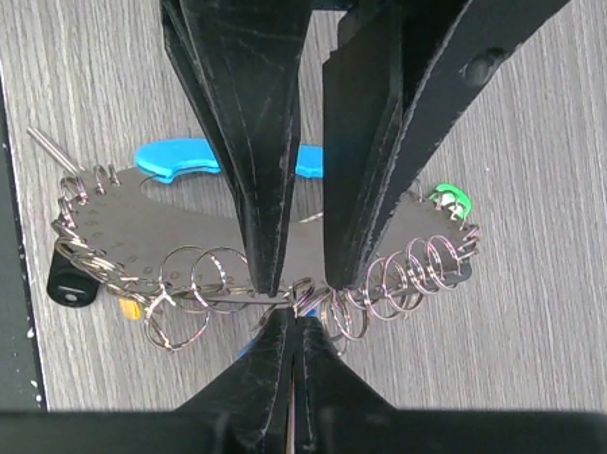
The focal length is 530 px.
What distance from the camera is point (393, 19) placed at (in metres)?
0.103

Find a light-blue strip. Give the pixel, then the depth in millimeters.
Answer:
[177,155], 247 millimeters

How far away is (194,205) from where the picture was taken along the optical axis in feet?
0.873

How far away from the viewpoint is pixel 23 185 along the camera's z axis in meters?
0.247

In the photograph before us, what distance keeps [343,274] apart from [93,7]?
199 mm

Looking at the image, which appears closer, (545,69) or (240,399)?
(240,399)

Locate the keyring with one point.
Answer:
(207, 229)

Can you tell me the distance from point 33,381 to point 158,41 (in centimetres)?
17.6

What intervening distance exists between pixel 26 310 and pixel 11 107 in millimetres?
95

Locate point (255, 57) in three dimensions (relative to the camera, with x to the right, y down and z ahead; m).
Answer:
(-0.008, -0.028, 0.090)

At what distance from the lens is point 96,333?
25.1 cm

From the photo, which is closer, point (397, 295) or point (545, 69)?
point (397, 295)

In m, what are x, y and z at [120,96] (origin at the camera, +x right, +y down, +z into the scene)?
(-0.089, -0.063, 0.261)

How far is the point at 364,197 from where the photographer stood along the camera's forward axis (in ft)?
0.410

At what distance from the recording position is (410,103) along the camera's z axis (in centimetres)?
10.5

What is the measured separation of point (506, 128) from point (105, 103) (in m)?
0.221

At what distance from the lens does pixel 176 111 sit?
0.266 meters

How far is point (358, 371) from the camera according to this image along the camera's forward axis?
0.282 metres

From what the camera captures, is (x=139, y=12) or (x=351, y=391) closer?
(x=351, y=391)

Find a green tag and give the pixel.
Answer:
(449, 196)
